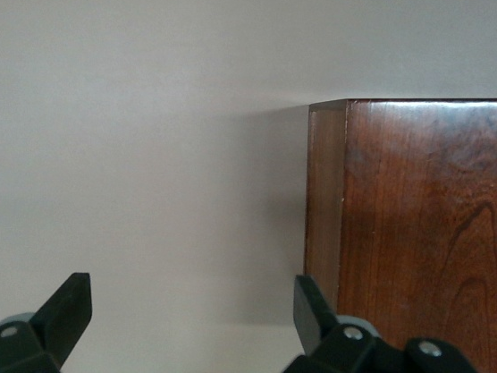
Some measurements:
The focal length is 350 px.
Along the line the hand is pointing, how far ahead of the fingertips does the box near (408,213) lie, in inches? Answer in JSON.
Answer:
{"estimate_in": 8.9}
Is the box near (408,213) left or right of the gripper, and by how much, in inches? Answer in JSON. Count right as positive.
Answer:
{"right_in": 9.1}
